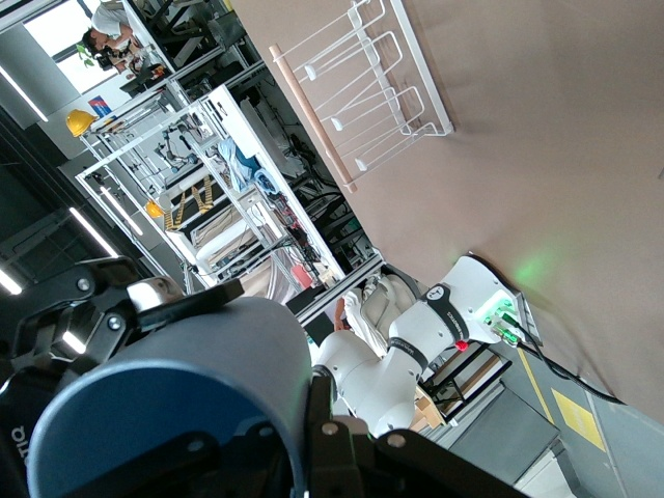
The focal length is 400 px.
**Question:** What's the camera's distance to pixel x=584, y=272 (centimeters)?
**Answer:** Approximately 59.3 cm.

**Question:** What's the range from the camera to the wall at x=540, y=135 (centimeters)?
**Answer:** The depth is 50.2 cm.

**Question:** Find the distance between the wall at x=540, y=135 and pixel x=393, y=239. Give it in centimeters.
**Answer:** It's about 82.0 cm.

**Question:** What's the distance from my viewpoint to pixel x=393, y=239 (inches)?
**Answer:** The camera is 51.6 in from pixel x=393, y=239.

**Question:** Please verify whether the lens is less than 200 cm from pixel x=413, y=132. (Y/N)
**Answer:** Y

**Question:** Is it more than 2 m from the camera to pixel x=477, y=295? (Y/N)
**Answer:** N

